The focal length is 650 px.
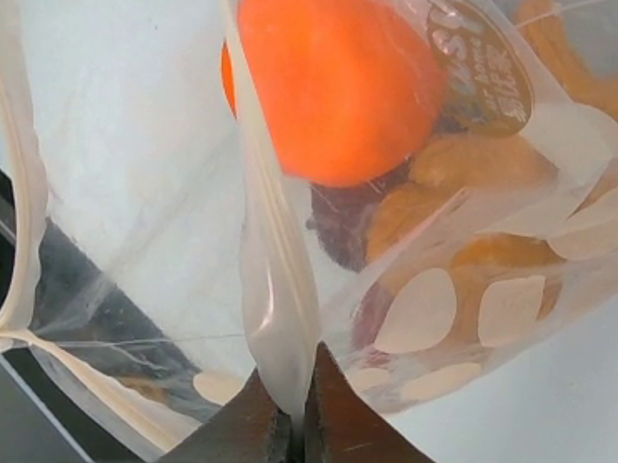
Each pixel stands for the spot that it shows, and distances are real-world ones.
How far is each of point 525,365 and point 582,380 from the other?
0.093ft

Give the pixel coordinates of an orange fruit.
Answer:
(332, 70)

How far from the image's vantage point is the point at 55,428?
1.884 ft

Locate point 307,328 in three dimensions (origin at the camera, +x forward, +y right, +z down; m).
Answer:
(0.117, 0.000, 0.017)

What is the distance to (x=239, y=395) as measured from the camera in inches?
4.18

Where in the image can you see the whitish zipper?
(265,204)

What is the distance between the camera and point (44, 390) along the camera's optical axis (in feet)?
1.868

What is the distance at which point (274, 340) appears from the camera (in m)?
0.116

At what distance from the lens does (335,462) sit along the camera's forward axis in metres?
0.078

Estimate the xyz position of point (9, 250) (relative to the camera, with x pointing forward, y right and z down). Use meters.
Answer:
(0.548, -0.252, 0.015)

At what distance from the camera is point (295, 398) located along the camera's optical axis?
10.4cm

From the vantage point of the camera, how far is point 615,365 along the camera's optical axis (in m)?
0.316

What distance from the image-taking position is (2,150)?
0.529m
